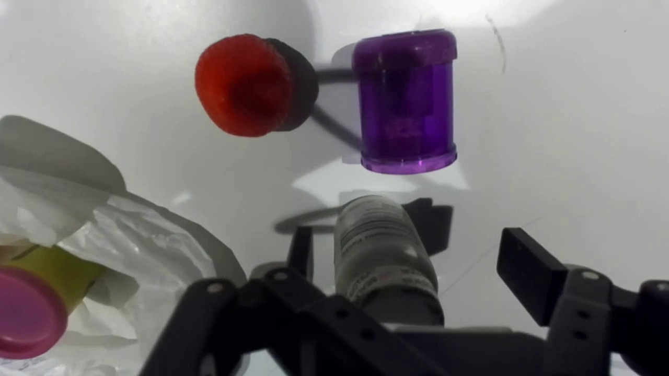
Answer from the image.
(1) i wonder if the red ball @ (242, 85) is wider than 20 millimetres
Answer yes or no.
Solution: Yes.
